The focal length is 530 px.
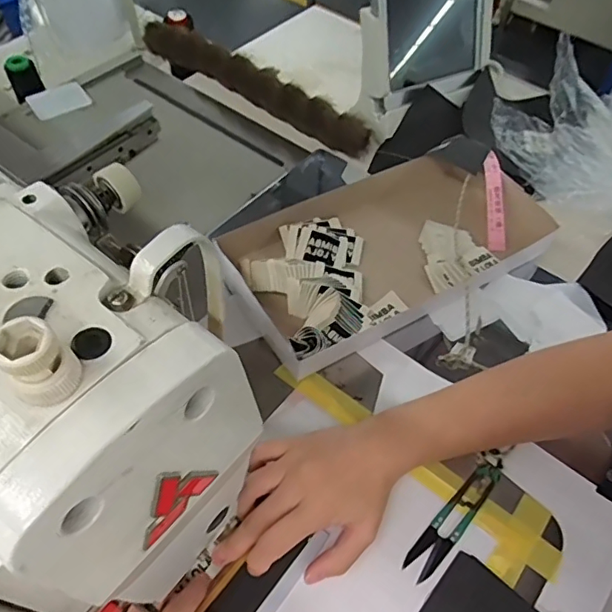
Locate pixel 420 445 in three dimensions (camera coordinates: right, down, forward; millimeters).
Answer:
(84, 103, 383)

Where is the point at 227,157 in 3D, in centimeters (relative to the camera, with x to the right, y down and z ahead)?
(-9.2, -17.3, 64.9)

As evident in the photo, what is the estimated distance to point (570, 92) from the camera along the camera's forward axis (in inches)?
25.01

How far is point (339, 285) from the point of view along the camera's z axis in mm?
498

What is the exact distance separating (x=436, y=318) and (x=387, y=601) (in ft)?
0.828

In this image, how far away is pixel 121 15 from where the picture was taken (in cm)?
91.7

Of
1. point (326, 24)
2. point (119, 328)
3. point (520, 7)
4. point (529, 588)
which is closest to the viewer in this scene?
point (119, 328)

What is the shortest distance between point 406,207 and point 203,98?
32.5cm

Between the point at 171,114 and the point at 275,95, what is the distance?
0.131m

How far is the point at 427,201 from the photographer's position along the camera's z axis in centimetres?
57.2

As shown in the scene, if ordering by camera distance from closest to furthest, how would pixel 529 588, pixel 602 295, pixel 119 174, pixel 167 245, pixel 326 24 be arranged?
pixel 167 245, pixel 119 174, pixel 529 588, pixel 602 295, pixel 326 24

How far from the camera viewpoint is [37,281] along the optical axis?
0.190 metres

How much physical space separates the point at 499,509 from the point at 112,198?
347 mm

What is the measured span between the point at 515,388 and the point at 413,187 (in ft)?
0.877

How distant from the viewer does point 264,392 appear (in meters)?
0.449

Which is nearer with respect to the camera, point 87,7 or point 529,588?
point 529,588

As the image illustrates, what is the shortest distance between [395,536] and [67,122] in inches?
23.09

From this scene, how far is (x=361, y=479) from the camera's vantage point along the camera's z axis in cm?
37.1

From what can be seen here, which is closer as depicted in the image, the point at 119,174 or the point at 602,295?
the point at 119,174

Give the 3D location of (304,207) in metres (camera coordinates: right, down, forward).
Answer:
(-0.001, -0.100, 0.562)

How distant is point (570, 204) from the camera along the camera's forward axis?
0.571m

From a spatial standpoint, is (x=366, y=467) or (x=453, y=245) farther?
(x=453, y=245)

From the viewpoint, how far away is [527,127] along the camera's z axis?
0.627 meters
